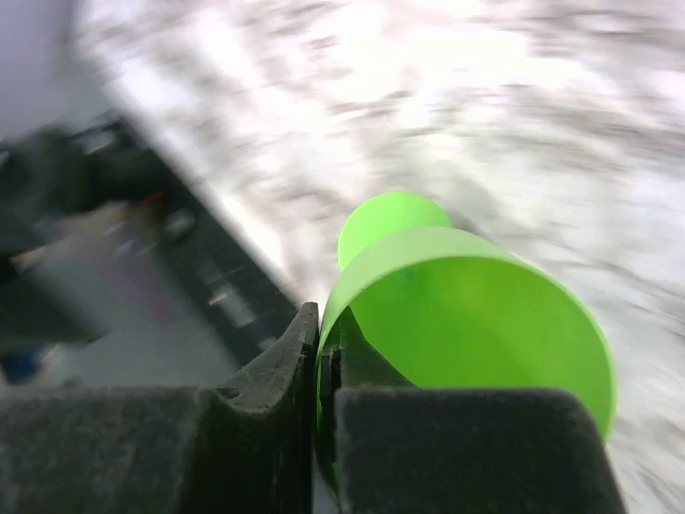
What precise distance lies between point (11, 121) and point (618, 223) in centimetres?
80.0

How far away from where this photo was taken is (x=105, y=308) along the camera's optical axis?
0.60m

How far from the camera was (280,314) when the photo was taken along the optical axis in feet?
1.34

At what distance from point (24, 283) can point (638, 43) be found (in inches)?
15.74

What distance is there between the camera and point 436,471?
30 millimetres

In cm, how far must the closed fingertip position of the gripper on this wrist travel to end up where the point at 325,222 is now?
22.0

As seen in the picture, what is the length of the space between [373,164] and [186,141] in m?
0.23

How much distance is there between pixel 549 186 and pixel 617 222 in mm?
43

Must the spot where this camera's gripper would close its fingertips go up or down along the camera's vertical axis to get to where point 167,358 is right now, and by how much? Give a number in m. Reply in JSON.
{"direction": "down", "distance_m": 0.107}

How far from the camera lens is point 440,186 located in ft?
0.99

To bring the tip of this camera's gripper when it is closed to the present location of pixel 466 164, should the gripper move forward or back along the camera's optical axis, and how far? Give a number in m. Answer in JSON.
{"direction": "forward", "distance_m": 0.140}

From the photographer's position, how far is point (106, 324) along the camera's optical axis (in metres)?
0.60

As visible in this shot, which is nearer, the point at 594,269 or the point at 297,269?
the point at 594,269

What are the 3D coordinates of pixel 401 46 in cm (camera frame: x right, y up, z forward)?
(4.1, 15.3, 30.3)

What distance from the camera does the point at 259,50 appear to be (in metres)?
0.38

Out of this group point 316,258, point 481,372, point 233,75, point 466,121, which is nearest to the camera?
point 481,372

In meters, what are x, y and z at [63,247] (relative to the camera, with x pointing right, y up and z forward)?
(-0.441, 0.018, 0.655)

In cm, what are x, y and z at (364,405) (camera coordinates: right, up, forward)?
(0.2, -1.2, 3.4)

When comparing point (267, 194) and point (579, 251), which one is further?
point (267, 194)

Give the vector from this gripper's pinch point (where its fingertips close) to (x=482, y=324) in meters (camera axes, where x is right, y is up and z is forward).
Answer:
(0.062, -0.008, 0.020)

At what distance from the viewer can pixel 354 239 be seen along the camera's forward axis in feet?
0.86

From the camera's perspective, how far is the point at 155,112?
47.8 cm

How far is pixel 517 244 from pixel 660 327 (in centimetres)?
9.1

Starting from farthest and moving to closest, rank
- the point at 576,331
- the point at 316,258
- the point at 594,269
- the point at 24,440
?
the point at 316,258 > the point at 594,269 > the point at 576,331 > the point at 24,440

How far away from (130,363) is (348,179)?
43.7cm

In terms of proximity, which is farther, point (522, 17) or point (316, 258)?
point (316, 258)

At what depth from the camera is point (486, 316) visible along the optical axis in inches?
6.61
